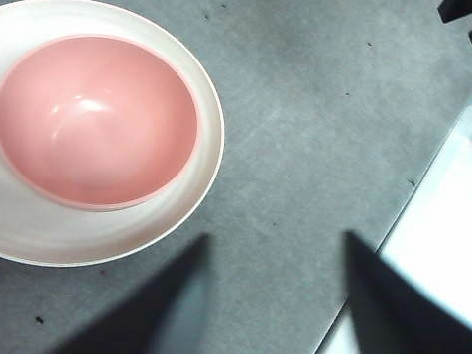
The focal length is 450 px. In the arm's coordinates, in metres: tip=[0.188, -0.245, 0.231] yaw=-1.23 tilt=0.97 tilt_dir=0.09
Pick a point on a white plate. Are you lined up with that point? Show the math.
White plate: pixel (4, 217)
Going straight down, the gripper lands at: (171, 348)
Error right in the picture ≈ -0.103 m
Error up in the picture ≈ 0.051 m
Picture right, in the arm's axes = (cos(yaw), sin(yaw)) = (cos(-1.23), sin(-1.23)) = (0.334, -0.942)
Picture up, in the arm's axes = (-sin(yaw), cos(yaw)) = (0.942, 0.334)
Move = error right × picture right + error up × picture up = -0.103 × (0.334, -0.942) + 0.051 × (0.942, 0.334) = (0.014, 0.114) m
New position = tip + move = (0.188, -0.245) + (0.014, 0.114) = (0.202, -0.131) m
Length of the move = √(0.014² + 0.114²) = 0.115 m
Lined up (within 0.02 m)? 0.115 ≥ 0.02, so no
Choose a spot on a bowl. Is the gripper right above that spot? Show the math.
Bowl: pixel (96, 128)
Going straight down, the gripper lands at: (171, 348)
Error right in the picture ≈ -0.073 m
Error up in the picture ≈ 0.141 m
Picture right, in the arm's axes = (cos(yaw), sin(yaw)) = (cos(-1.23), sin(-1.23)) = (0.334, -0.942)
Picture up, in the arm's axes = (-sin(yaw), cos(yaw)) = (0.942, 0.334)
Move = error right × picture right + error up × picture up = -0.073 × (0.334, -0.942) + 0.141 × (0.942, 0.334) = (0.108, 0.116) m
New position = tip + move = (0.188, -0.245) + (0.108, 0.116) = (0.296, -0.129) m
Length of the move = √(0.108² + 0.116²) = 0.158 m
Lined up (within 0.02 m)? 0.158 ≥ 0.02, so no
